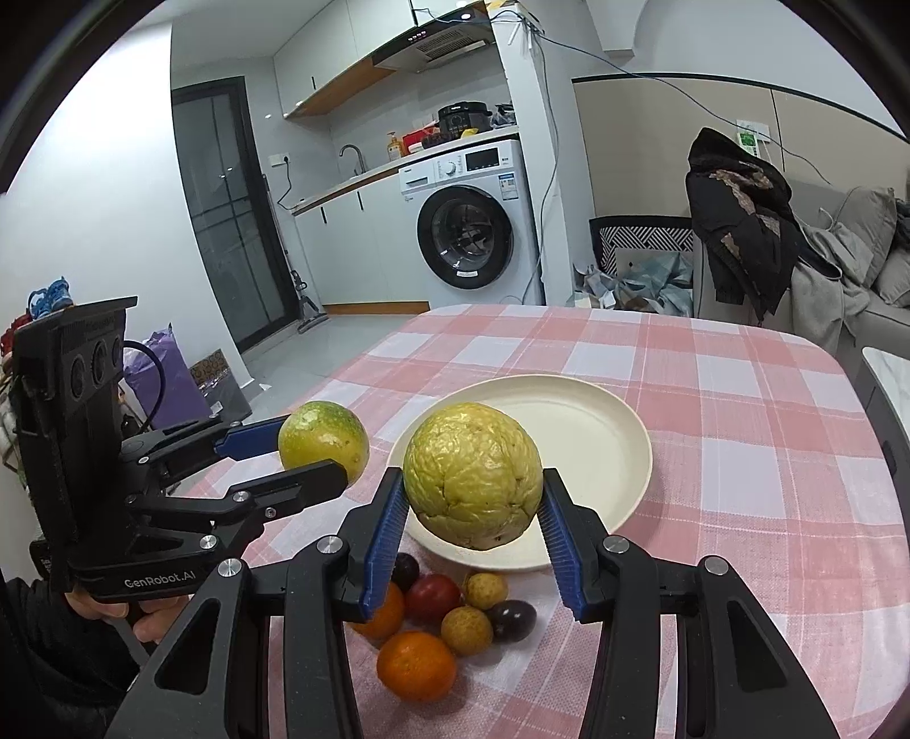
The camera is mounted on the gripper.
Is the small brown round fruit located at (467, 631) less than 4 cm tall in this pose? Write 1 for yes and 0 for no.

1

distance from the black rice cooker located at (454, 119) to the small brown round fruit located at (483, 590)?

~191.8 cm

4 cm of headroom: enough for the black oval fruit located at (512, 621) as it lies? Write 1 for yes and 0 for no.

1

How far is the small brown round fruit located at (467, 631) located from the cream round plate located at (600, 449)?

~17.2 cm

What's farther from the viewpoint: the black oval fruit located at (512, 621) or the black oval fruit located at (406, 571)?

the black oval fruit located at (406, 571)

